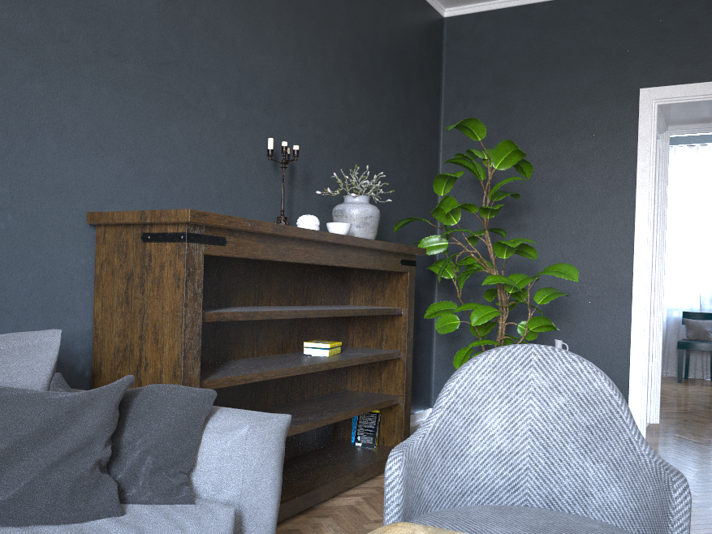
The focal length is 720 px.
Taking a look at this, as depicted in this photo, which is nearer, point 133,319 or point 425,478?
point 425,478

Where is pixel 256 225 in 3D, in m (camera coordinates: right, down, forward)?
(-0.35, -0.15, 2.52)

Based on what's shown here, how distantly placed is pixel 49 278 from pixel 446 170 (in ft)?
11.4

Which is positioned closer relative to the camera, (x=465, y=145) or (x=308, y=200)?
(x=308, y=200)

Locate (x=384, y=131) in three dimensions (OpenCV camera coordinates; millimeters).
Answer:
(176, -837, 4501)

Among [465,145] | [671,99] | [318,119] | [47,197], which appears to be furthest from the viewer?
[465,145]

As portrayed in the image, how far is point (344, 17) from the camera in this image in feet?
13.2

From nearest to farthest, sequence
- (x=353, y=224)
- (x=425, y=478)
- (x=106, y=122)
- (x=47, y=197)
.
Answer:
(x=425, y=478)
(x=47, y=197)
(x=106, y=122)
(x=353, y=224)

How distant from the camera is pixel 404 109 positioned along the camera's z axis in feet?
15.6

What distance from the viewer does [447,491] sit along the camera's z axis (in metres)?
1.78

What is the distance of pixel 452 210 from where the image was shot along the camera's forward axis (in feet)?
13.0

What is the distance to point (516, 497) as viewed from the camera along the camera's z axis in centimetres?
182

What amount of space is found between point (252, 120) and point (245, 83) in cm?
17

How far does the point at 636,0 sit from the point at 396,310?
270 centimetres

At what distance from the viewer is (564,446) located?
1.80 meters

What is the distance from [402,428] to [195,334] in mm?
1790

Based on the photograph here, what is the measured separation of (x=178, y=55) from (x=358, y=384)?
2007 millimetres

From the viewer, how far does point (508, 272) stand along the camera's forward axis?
5045mm

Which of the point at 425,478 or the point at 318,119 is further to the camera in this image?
the point at 318,119

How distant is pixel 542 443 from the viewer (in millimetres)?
1820

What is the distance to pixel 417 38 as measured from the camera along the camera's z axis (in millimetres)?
4935

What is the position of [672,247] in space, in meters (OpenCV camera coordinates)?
(3.80, -0.24, 8.72)

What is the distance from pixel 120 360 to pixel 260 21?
175 centimetres
